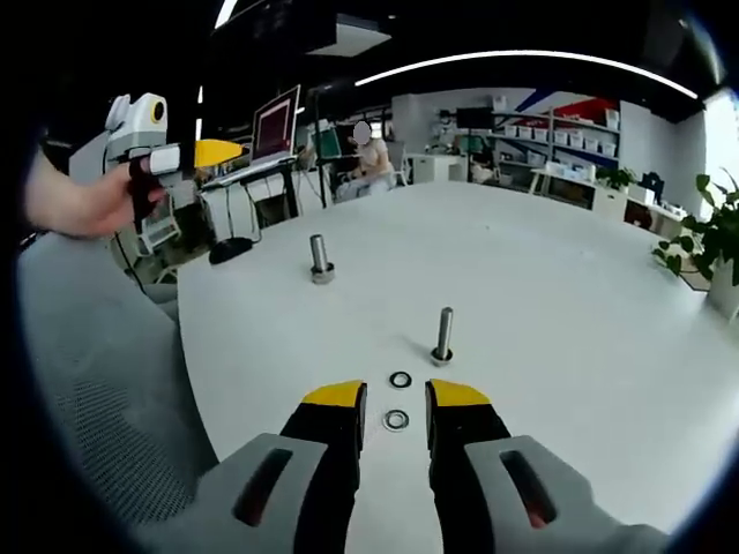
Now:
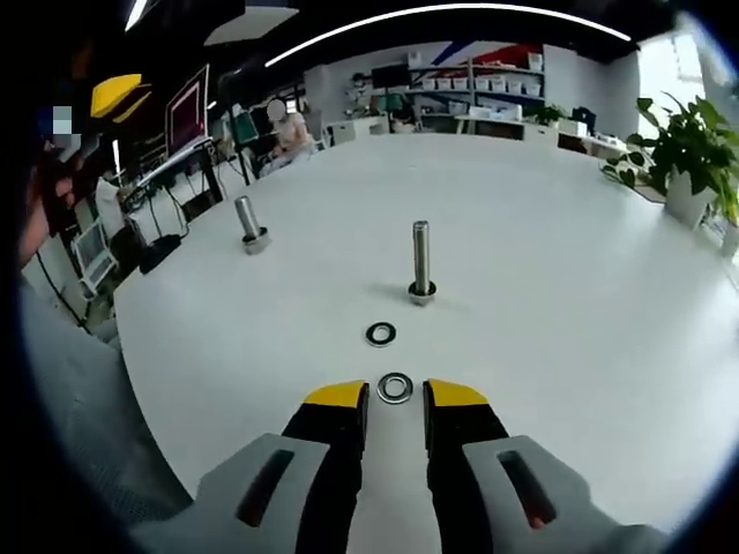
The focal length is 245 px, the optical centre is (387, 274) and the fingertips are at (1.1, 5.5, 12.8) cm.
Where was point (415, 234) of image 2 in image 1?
[442, 316]
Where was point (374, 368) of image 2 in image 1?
[389, 406]
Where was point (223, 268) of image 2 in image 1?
[288, 289]
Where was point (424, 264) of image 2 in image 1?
[445, 339]
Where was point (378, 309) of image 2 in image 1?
[403, 359]
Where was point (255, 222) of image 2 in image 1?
[325, 257]
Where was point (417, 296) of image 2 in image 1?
[436, 359]
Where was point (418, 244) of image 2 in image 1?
[443, 323]
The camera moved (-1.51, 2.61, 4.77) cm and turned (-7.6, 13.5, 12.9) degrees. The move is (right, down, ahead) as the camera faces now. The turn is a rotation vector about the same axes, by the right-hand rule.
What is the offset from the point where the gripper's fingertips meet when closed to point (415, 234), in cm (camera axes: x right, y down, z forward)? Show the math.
Same point in image 1: (442, 316)
Lens distortion: small
With the camera's turn undone = (442, 316) rotated by (7.6, -13.5, -12.9) degrees = (388, 276)
Disparity in y = 276 - 234 = 42 px
Pixels from centre = 276 - 274 = 2 px
Depth = (focal length · move down - pixels from centre · move ahead) / disparity = (245 · 2.61 - 2 · 4.77) / 42 = (639.45 - 9.54) / 42 = 629.91 / 42 = 15.0 cm
Right of the camera = (x - centre x) · depth / focal length = (415 - 387) · 15.0 / 245 = 1.7 cm
Down from the camera = (y - centre y) · depth / focal length = (234 - 274) · 15.0 / 245 = -2.4 cm
From the fingertips = (right, down, depth) - fingertips = (1.7, -2.4, 15.0) - (1.1, 5.5, 12.8) = (0.6, -7.9, 2.2) cm
Between the fingers? no
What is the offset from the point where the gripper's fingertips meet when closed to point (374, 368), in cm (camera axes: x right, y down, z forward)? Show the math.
Same point in image 1: (389, 406)
Lens distortion: too large to triangulate
Depth ≈ 13.8 cm
Right of the camera ≈ -0.8 cm
Down from the camera ≈ 5.6 cm
From the fingertips = (right, down, depth) - fingertips = (-0.8, 5.6, 13.8) - (1.1, 5.5, 12.8) = (-1.9, 0.1, 1.0) cm
Between the fingers? maybe
